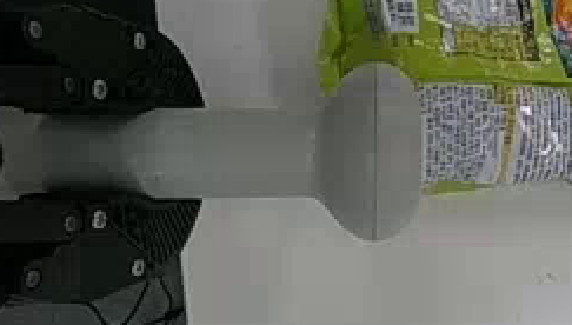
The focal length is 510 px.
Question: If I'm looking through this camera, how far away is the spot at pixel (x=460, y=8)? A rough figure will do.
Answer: 28 centimeters

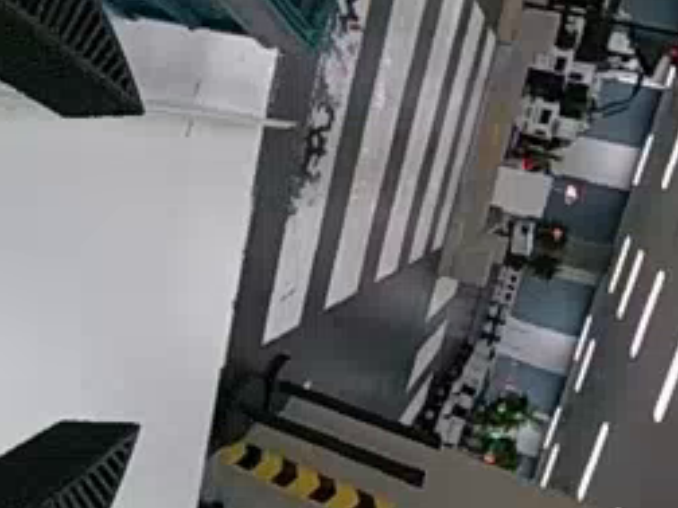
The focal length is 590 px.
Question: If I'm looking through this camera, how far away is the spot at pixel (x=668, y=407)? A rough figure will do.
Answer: 568 centimeters

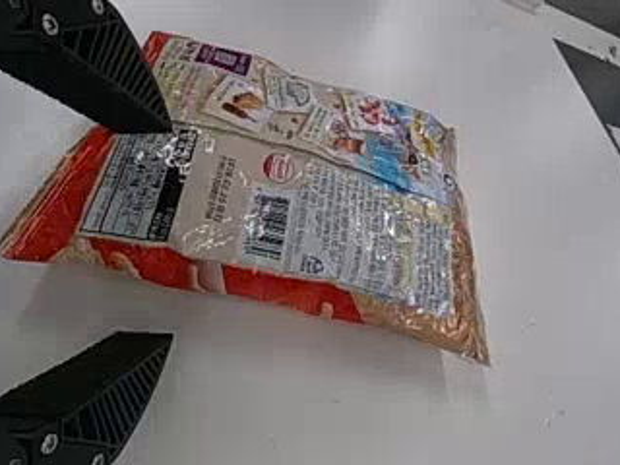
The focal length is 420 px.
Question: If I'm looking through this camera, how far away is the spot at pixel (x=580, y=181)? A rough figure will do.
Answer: 39 centimeters

